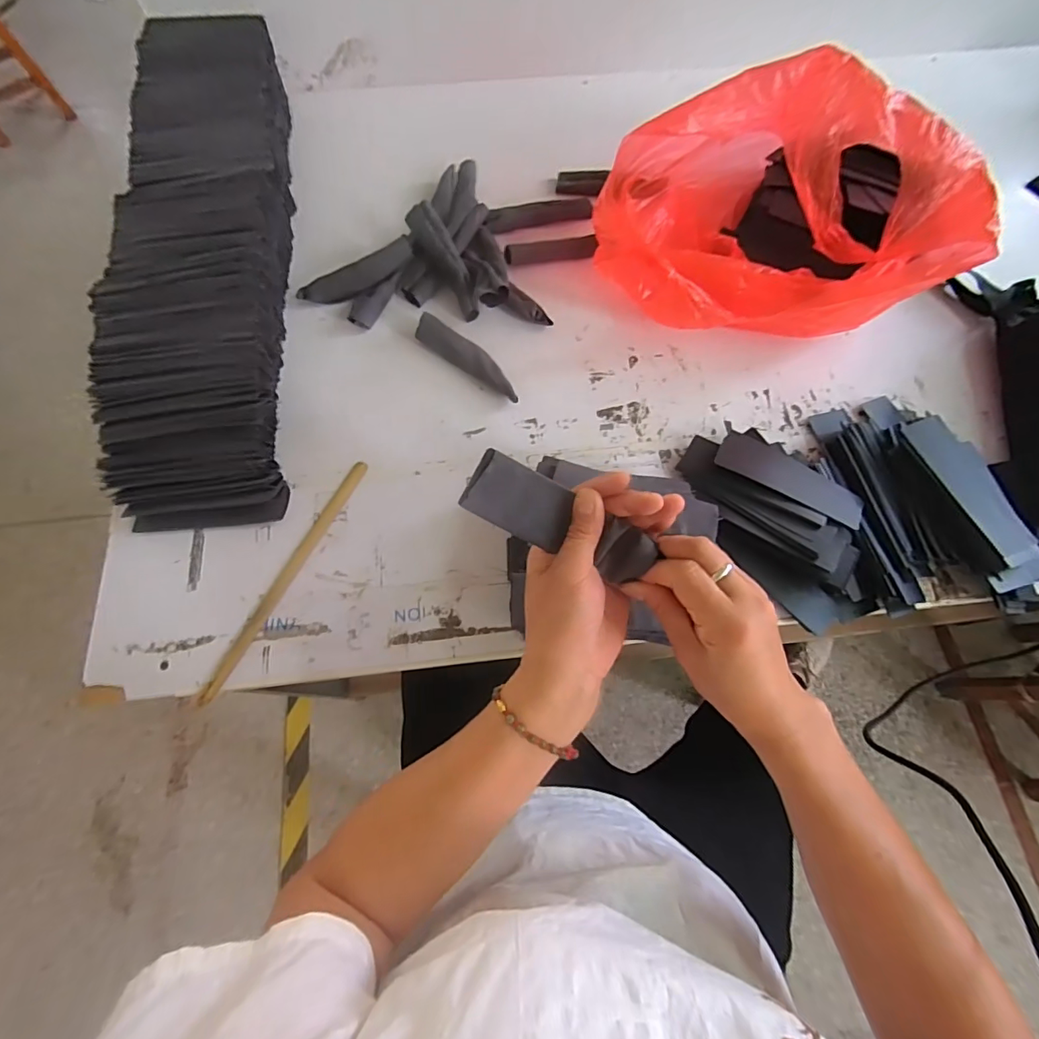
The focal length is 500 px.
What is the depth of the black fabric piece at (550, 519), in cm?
33.0
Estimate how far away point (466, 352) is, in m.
0.557
